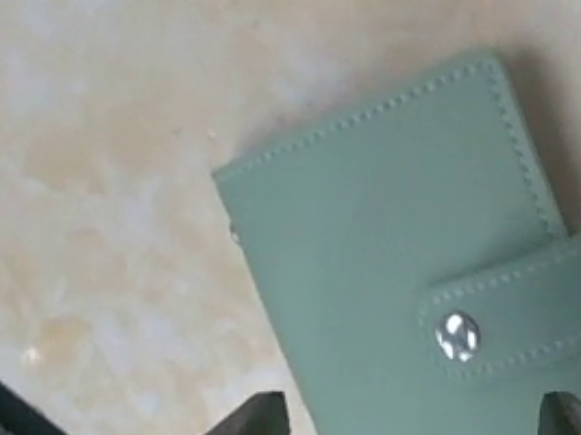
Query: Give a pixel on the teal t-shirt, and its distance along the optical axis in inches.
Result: not in view
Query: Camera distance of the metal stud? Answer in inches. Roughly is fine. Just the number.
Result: 8
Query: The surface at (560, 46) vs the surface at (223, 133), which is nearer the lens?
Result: surface at (560, 46)
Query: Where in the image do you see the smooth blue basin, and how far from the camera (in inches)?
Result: not in this picture
